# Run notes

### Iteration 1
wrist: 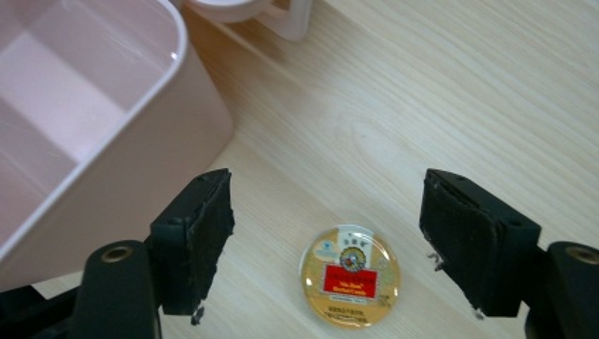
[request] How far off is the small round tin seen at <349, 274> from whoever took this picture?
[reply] approximately 210 mm
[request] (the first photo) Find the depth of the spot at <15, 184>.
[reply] approximately 245 mm
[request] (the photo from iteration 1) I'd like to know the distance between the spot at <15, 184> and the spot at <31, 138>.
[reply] approximately 39 mm

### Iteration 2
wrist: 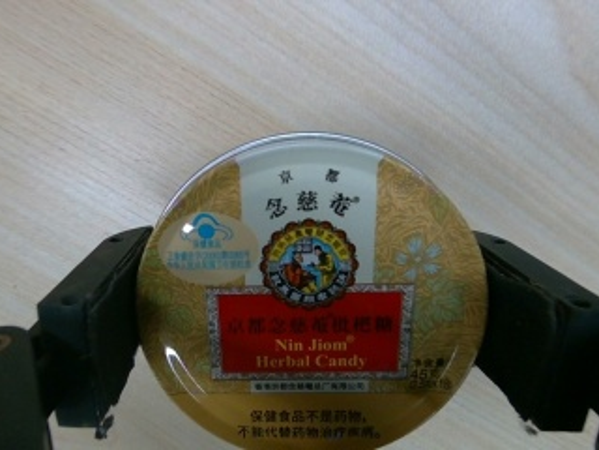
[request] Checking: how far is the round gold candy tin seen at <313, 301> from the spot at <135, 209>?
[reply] approximately 70 mm
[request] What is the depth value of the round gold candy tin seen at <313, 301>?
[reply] approximately 70 mm
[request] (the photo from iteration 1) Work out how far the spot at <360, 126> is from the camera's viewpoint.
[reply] approximately 256 mm
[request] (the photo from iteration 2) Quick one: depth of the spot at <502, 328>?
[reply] approximately 77 mm
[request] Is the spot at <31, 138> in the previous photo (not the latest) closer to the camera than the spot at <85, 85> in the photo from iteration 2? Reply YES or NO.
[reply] NO
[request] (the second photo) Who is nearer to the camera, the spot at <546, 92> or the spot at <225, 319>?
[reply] the spot at <225, 319>
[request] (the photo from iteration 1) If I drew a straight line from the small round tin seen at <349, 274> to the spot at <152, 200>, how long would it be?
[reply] approximately 140 mm
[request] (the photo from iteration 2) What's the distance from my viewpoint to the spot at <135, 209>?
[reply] approximately 116 mm
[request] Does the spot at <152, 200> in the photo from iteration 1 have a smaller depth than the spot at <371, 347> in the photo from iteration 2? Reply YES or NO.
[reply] NO
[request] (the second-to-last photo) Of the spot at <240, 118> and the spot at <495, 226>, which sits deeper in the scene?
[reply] the spot at <240, 118>
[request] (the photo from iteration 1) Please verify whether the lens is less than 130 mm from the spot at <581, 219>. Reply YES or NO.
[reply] NO
